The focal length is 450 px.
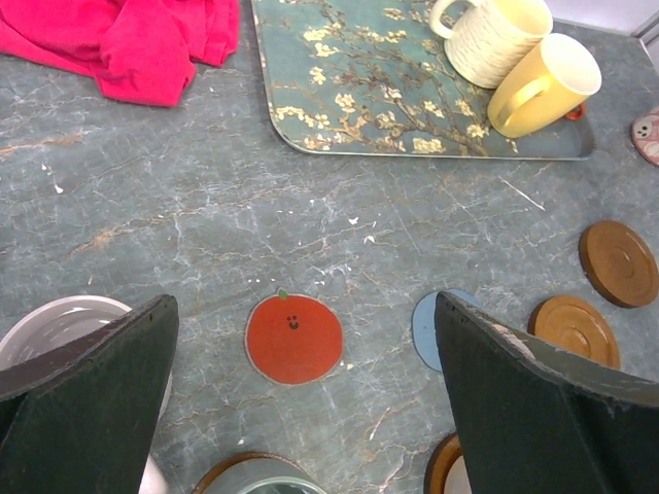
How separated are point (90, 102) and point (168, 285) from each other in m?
0.191

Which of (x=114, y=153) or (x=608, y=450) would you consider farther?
(x=114, y=153)

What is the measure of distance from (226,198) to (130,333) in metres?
0.316

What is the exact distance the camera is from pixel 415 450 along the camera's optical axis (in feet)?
1.264

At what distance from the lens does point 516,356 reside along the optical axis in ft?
0.303

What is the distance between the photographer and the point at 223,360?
14.14 inches

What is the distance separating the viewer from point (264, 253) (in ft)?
1.327

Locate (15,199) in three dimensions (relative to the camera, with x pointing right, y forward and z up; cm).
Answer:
(-25.6, 34.9, 3.9)

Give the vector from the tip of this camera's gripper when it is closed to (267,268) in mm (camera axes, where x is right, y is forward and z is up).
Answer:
(-48, 252, 0)

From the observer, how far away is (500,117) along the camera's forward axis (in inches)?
20.17

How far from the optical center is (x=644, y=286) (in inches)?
21.28

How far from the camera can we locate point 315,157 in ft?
1.516

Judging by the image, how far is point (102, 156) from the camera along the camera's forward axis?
386 millimetres

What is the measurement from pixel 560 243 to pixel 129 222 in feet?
1.553

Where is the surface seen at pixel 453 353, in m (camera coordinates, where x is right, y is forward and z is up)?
(0.036, 0.130, -0.031)

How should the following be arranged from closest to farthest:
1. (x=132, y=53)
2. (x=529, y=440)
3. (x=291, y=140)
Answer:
(x=529, y=440) → (x=132, y=53) → (x=291, y=140)

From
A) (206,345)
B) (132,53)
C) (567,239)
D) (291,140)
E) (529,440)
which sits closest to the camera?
(529,440)

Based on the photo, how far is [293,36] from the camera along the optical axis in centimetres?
50.8

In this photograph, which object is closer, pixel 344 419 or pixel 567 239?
pixel 344 419

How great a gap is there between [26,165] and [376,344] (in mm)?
341

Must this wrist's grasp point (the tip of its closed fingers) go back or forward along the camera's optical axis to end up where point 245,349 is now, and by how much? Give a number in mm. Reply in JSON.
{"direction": "forward", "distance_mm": 219}

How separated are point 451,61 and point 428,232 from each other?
243mm

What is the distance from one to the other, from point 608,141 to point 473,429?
0.663 metres

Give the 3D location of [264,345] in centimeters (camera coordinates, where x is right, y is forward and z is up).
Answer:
(-5.6, 37.4, -8.3)

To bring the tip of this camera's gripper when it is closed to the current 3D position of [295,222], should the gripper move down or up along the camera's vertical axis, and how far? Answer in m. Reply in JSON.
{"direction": "up", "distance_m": 0.042}

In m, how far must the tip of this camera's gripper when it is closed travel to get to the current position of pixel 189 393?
0.237

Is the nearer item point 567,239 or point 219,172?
point 219,172
